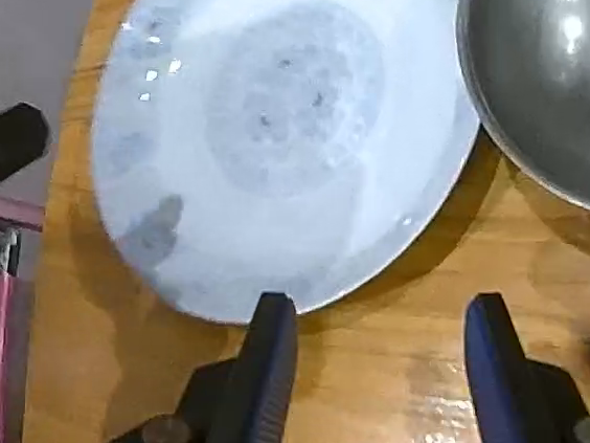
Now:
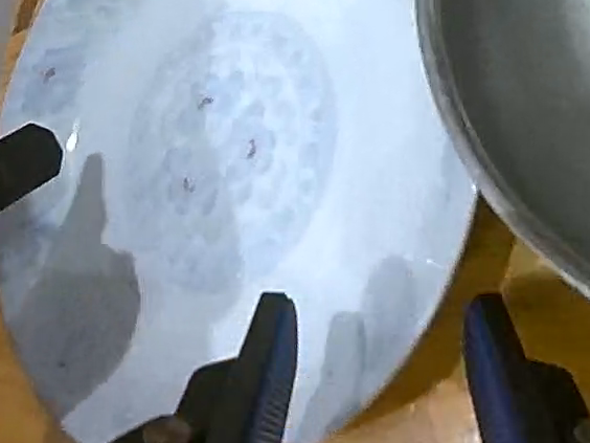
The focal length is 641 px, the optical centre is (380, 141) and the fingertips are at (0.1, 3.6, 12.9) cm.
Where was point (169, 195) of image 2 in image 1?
[248, 127]
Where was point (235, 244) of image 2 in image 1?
[299, 165]
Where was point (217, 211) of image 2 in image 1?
[286, 141]
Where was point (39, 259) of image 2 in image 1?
[133, 165]
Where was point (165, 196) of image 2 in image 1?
[244, 127]
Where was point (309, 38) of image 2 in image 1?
[369, 28]
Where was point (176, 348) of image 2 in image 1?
[248, 238]
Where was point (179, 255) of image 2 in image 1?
[253, 170]
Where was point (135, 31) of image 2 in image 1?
[229, 3]
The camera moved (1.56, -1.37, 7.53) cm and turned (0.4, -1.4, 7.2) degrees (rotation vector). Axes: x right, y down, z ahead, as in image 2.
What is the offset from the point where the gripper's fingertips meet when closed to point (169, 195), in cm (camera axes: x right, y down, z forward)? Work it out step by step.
In image 1: (248, 127)
Lens distortion: small
With the camera's turn undone = (248, 127) rotated by (-0.4, 1.4, -7.2) degrees = (264, 147)
Parallax in x = 264 - 169 = 95 px
Pixels from centre = 264 - 380 = -116 px
Depth = (focal length * move right - pixels from centre * move ahead) / parallax = (641 * 1.56 - (-116) * 7.53) / 95 = (999.96 - (-873.48)) / 95 = 1873.44 / 95 = 19.7 cm
Right of the camera ~ -6.7 cm
Down from the camera ~ 1.7 cm
From the fingertips = (right, down, depth) - fingertips = (-6.7, 1.7, 19.7) - (0.1, 3.6, 12.9) = (-6.8, -1.9, 6.8) cm
Would closing now pinch that exact spot? no
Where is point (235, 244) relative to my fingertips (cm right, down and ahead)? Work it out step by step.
In image 1: (299, 165)
Lens distortion: small
With the camera's turn undone = (299, 165) rotated by (-0.4, 1.4, -7.2) degrees = (319, 178)
Parallax in x = 319 - 235 = 84 px
Pixels from centre = 319 - 380 = -61 px
Depth = (focal length * move right - pixels from centre * move ahead) / parallax = (641 * 1.56 - (-61) * 7.53) / 84 = (999.96 - (-459.33)) / 84 = 1459.29 / 84 = 17.4 cm
Right of the camera = (x - centre x) * depth / focal length = (235 - 380) * 17.4 / 641 = -3.9 cm
Down from the camera = (y - centre y) * depth / focal length = (244 - 141) * 17.4 / 641 = 2.8 cm
From the fingertips = (right, down, depth) - fingertips = (-3.9, 2.8, 17.4) - (0.1, 3.6, 12.9) = (-4.0, -0.8, 4.5) cm
Would closing now pinch that exact spot? no
